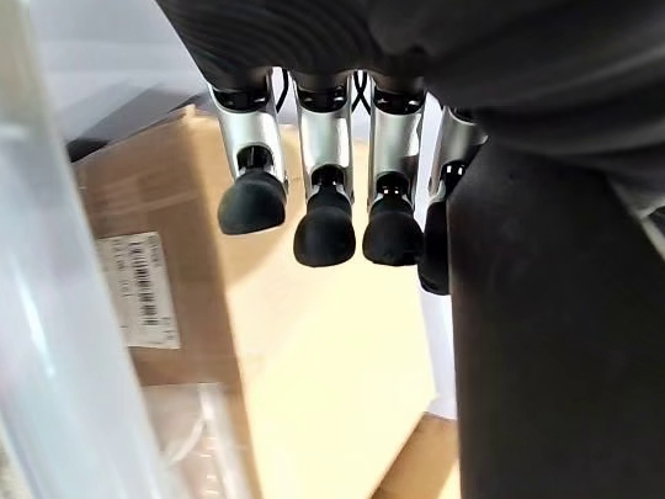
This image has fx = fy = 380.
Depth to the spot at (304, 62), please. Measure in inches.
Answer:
3.2 in.
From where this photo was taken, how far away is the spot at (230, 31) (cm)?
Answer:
7.3 cm.
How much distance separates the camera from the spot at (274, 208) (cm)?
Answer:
12.0 cm.
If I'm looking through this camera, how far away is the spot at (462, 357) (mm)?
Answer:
69 mm.
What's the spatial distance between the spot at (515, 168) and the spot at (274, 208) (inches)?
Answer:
2.9 in.
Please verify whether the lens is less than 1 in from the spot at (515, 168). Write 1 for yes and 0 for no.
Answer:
0
